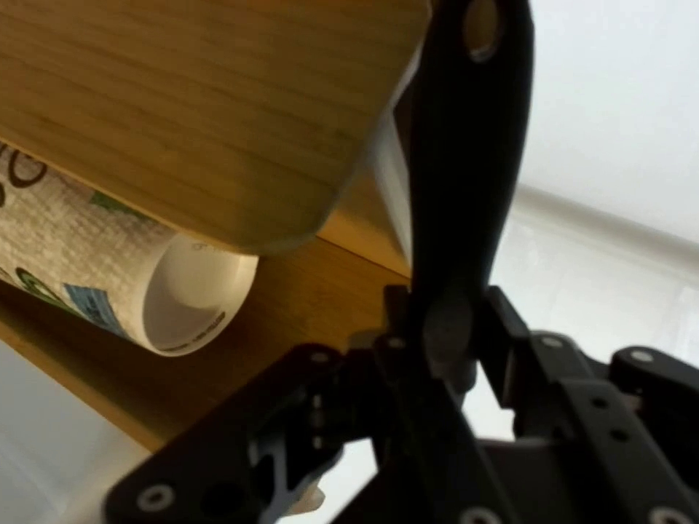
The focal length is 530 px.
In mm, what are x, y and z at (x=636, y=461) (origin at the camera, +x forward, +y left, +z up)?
(82, -43, -30)

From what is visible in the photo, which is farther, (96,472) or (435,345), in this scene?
(96,472)

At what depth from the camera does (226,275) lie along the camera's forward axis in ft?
0.70

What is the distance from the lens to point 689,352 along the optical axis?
0.74m

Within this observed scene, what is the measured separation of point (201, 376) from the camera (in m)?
0.23

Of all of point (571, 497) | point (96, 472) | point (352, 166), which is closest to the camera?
point (571, 497)

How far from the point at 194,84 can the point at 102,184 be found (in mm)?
38

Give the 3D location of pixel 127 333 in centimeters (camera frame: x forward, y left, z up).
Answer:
(18.2, 7.6, -2.5)

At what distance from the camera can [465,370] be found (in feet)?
0.53

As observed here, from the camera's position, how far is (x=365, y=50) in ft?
0.46

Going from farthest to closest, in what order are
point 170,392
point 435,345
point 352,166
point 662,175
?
point 662,175
point 170,392
point 435,345
point 352,166

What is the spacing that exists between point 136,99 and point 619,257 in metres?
0.78

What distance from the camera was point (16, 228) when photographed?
0.606 feet

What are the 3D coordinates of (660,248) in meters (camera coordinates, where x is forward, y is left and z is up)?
(0.775, -0.447, 0.019)

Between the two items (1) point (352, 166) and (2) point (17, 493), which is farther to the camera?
(2) point (17, 493)

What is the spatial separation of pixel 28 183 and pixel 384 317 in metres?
0.13

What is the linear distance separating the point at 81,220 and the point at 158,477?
121 millimetres

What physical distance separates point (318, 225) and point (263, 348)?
11.7 centimetres

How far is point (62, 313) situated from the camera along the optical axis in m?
0.24

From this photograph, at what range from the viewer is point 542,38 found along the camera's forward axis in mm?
694

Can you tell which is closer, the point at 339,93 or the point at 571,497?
the point at 571,497

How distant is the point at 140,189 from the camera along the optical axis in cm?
14.2

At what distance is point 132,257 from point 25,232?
0.04 metres
